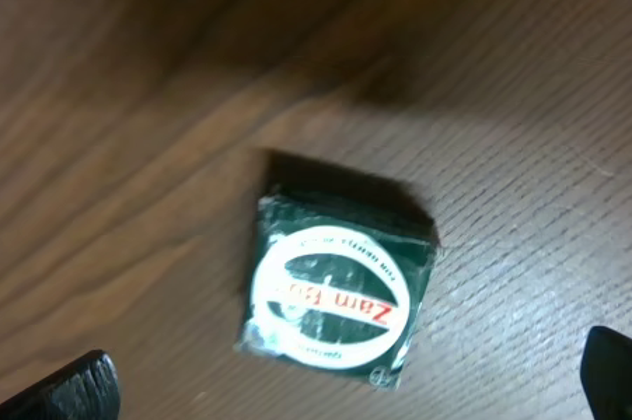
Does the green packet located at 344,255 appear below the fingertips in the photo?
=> no
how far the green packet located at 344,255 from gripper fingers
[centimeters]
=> 6 cm
